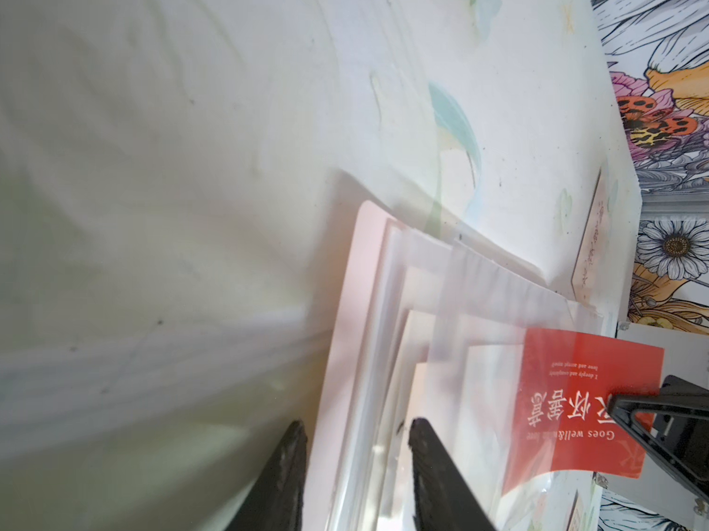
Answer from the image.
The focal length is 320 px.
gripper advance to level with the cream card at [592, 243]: 26.6 cm.
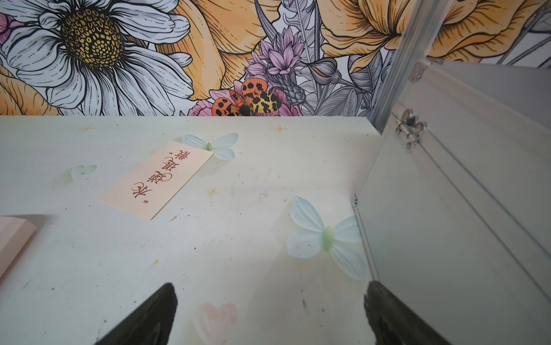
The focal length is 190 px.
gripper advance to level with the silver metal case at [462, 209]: 2.5 cm.
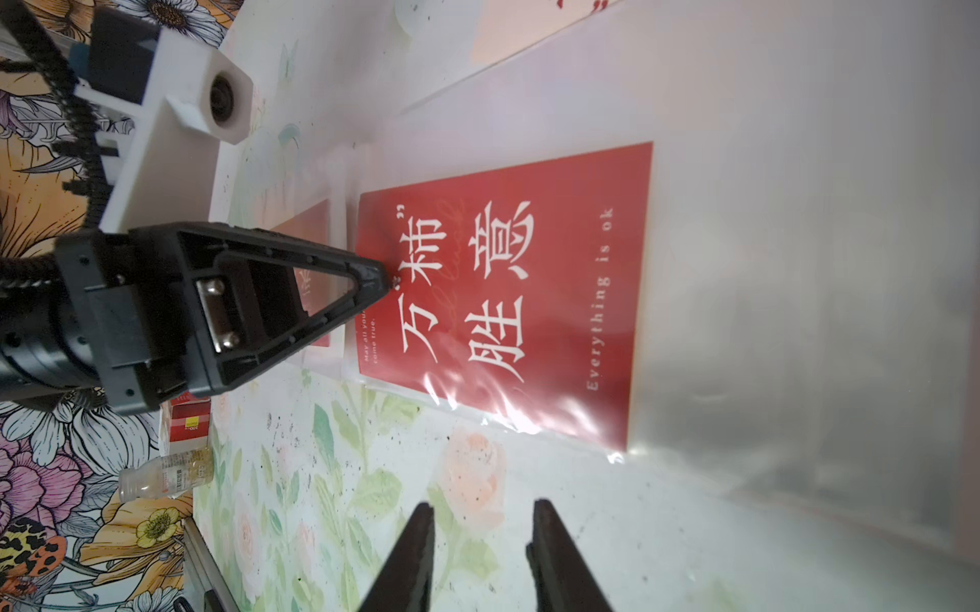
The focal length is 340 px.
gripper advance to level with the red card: 7.6 cm.
